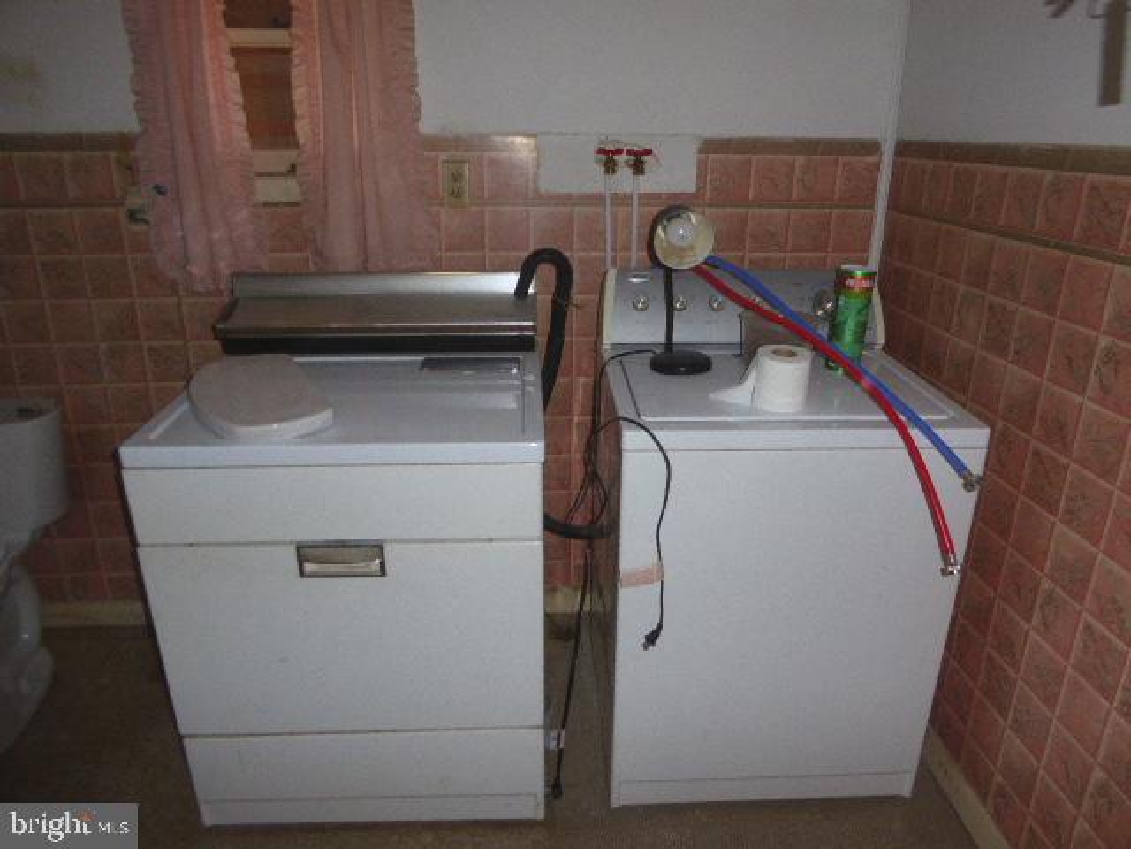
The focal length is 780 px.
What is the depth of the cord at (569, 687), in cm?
190.7
